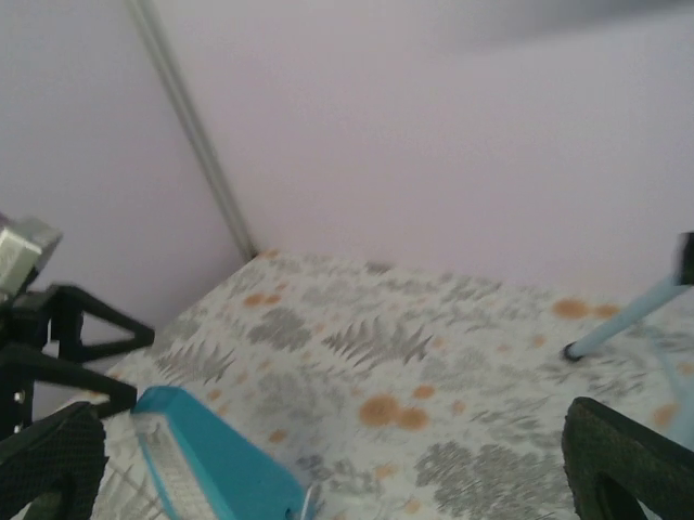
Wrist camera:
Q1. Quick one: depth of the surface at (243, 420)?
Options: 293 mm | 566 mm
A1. 566 mm

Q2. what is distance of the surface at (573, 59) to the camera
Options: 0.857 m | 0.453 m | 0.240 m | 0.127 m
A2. 0.453 m

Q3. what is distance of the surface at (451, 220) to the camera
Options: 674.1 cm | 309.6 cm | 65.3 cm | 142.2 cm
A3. 65.3 cm

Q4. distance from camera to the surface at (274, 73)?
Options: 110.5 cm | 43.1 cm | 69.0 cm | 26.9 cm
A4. 69.0 cm

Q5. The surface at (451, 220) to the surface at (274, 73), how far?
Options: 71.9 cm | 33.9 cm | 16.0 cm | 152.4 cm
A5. 33.9 cm

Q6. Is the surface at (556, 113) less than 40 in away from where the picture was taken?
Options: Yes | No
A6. Yes

